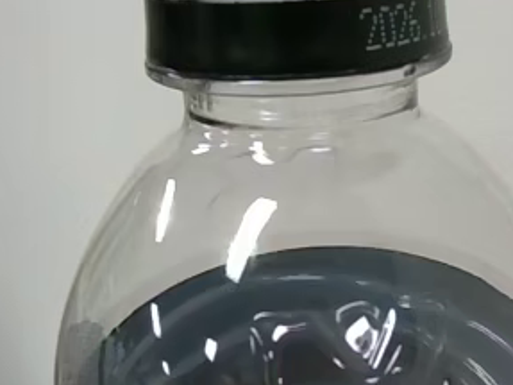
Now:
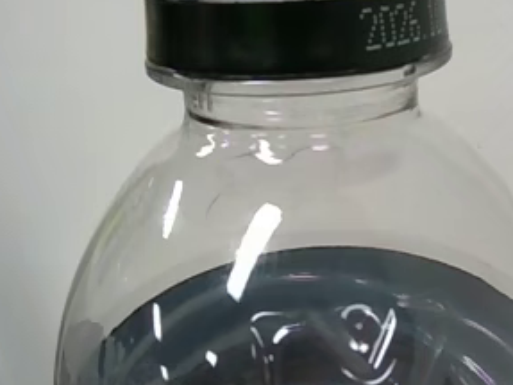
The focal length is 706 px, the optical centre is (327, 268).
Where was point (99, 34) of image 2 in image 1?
[79, 138]
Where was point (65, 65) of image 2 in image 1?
[48, 165]
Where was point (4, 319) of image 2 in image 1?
out of view
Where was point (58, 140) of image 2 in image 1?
[41, 233]
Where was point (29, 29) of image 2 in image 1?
[15, 132]
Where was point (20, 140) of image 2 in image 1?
[5, 233]
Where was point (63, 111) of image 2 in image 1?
[46, 207]
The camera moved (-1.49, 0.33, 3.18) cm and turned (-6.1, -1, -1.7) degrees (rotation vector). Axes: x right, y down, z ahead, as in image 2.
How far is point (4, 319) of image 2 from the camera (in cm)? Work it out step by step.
Same point in image 1: out of view, so can't triangulate
Depth by eye ≈ 92.7 cm
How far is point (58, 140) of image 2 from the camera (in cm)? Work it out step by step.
Same point in image 1: (41, 233)
Lens distortion: small
Without the rotation = (41, 233) rotated by (6.1, 1, 1.7) degrees = (54, 149)
Disparity in y = 149 - 140 = 9 px, too small to triangulate
Depth by eye ≈ 60.3 cm
